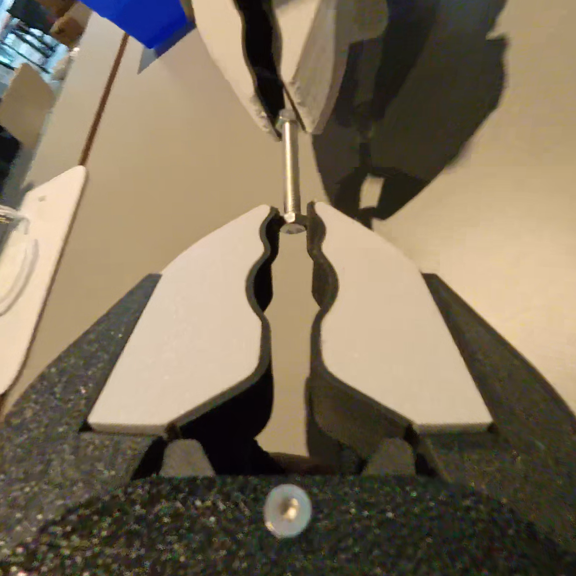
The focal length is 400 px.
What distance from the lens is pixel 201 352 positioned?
0.257ft

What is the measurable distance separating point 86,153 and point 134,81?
0.095m

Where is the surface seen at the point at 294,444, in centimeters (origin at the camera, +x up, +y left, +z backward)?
(-6.1, -0.3, -16.8)

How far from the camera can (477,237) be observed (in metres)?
0.146

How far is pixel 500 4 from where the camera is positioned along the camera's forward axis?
0.547 feet

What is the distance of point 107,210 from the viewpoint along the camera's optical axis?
1.109 ft

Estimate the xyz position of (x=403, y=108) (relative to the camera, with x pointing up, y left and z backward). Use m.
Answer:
(0.088, -0.056, -0.182)

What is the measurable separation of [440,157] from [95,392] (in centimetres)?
15.4

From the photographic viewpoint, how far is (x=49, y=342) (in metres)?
0.321

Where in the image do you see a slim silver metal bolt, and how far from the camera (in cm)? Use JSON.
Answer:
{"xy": [290, 169], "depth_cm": 13.5}

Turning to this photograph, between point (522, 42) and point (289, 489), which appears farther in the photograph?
point (522, 42)

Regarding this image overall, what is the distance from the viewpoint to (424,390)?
2.84 inches

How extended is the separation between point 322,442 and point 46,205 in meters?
0.405

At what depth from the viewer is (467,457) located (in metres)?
0.063

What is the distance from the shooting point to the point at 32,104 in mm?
1691

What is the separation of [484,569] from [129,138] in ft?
1.294
